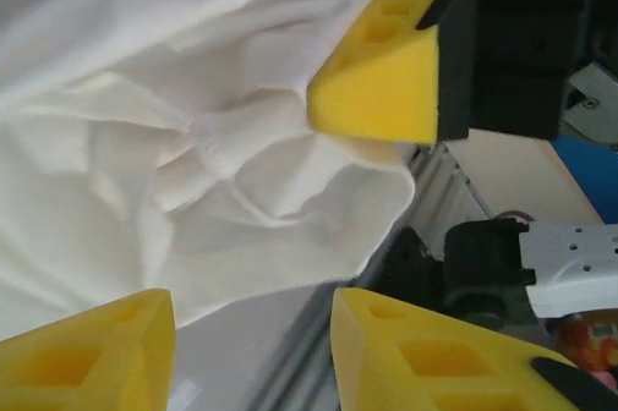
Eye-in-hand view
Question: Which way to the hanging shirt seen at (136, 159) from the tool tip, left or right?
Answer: Pretty sure it's left.

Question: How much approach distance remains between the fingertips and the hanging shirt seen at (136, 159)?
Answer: Looks like 6.7 centimetres.

